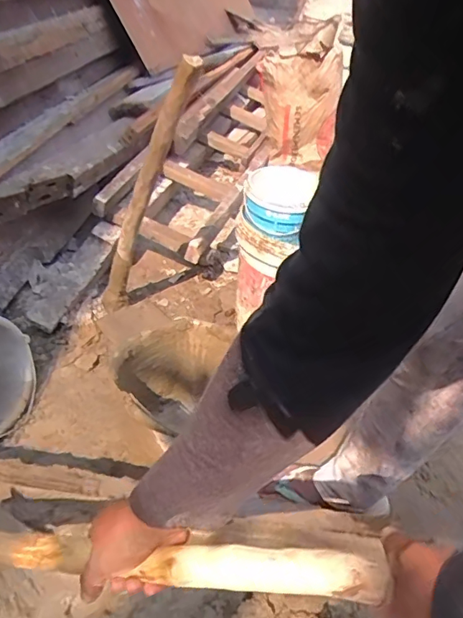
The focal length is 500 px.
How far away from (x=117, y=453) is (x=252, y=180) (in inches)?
25.97

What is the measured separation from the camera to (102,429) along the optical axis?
3.532ft

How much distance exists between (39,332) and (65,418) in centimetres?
28.8

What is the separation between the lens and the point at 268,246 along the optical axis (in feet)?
3.635

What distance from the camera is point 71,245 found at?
1.611 metres

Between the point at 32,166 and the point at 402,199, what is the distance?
1292 mm

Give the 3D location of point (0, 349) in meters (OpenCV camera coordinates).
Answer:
(-0.519, 0.092, 1.118)

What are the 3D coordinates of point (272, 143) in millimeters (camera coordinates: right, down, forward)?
(167, -665, 1997)

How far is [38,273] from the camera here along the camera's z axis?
1.468 m

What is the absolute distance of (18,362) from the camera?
115.4cm

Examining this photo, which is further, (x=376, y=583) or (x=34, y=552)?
(x=34, y=552)

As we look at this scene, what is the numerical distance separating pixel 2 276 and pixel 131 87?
105.7 cm

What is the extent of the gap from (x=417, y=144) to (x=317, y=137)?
167.3cm

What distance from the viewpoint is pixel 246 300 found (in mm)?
1226

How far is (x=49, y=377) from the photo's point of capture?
1183 mm

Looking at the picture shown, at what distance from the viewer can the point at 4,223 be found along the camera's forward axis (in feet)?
4.239

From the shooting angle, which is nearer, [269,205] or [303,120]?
[269,205]

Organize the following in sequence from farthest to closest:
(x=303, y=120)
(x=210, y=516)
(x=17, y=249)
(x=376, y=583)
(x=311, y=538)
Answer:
(x=303, y=120), (x=17, y=249), (x=311, y=538), (x=210, y=516), (x=376, y=583)

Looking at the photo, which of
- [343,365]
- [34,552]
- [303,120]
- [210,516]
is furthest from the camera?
[303,120]

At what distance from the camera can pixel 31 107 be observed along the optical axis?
1653mm

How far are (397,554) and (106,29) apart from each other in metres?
2.424

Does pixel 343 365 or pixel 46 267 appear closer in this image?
pixel 343 365

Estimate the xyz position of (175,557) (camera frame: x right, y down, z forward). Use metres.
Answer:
(-0.051, 0.229, 0.457)
